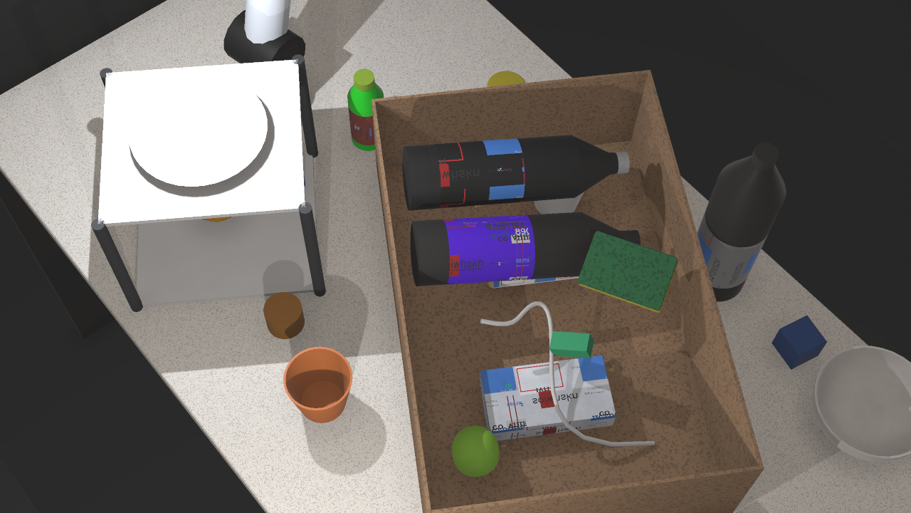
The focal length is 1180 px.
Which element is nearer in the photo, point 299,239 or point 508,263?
point 508,263

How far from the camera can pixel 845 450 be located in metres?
1.531

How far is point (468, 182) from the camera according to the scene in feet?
5.186

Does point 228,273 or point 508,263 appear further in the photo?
point 228,273

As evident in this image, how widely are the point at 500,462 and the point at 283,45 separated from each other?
0.667 m

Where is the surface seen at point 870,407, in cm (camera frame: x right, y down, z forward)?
(56.6, 20.7, 161.1)

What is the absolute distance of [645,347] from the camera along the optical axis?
165.3 cm

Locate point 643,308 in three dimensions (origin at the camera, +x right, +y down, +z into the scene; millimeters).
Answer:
(267, 75, 1683)

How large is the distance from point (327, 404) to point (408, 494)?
0.549ft

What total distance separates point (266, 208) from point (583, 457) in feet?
1.740

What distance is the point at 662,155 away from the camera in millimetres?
1659

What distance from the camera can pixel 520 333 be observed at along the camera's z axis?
5.448ft

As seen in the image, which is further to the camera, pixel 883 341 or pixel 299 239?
pixel 883 341

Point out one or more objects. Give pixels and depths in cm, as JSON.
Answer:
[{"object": "bottle", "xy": [740, 219], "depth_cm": 150.3}]

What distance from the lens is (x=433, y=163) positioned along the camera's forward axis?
157.4cm

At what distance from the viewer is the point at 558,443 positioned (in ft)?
5.183

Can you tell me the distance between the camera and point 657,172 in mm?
1696

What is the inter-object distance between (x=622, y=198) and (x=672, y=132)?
1.075 metres
